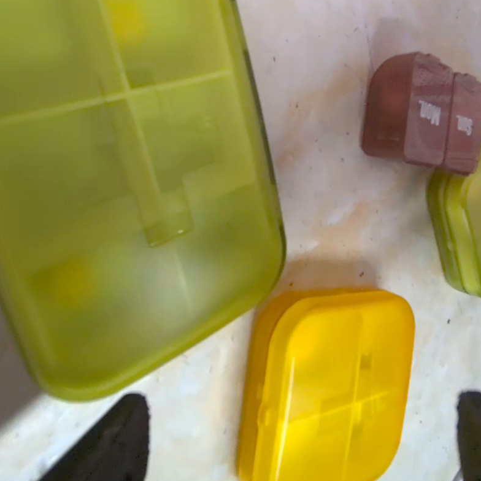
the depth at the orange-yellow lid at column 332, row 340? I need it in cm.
14.5

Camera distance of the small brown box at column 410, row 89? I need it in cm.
15.3

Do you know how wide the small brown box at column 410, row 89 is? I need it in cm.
3.3

